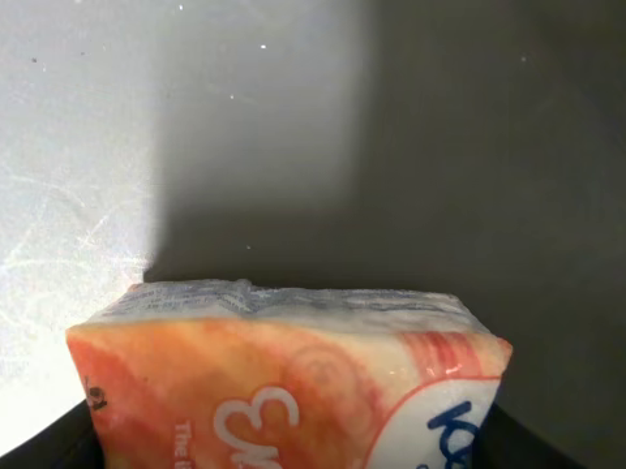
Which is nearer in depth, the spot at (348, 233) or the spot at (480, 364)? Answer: The spot at (480, 364)
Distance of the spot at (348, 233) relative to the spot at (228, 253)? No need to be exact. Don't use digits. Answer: Twenty-six millimetres
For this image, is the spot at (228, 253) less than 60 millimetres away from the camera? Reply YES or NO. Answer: NO
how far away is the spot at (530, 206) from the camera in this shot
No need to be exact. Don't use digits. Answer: Ninety-five millimetres
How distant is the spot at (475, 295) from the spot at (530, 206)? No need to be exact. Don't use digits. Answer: Twenty-three millimetres
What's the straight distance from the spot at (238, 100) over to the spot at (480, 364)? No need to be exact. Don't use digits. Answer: Sixty-six millimetres
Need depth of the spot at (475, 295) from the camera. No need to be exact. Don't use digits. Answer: Ninety-seven millimetres
